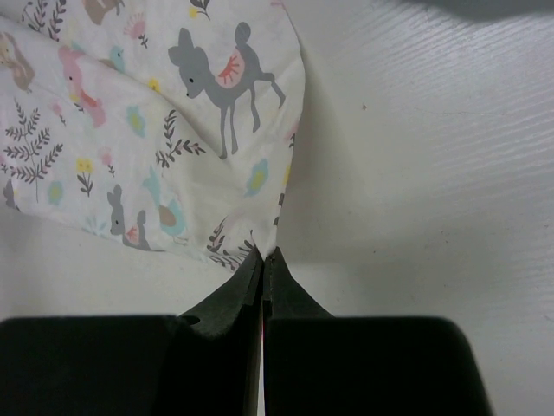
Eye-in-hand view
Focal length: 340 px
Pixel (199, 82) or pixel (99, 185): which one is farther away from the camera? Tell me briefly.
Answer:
Pixel (99, 185), I'd say.
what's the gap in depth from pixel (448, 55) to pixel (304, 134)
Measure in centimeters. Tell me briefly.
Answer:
Around 4.8 cm deeper.
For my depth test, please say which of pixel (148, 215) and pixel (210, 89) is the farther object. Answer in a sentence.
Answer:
It's pixel (148, 215).
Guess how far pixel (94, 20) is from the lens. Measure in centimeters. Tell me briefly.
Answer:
28.8 cm.
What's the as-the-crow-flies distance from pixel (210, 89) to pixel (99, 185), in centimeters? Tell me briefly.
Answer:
Around 16.7 cm.
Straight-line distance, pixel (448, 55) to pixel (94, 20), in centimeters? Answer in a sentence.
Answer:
I get 28.2 cm.
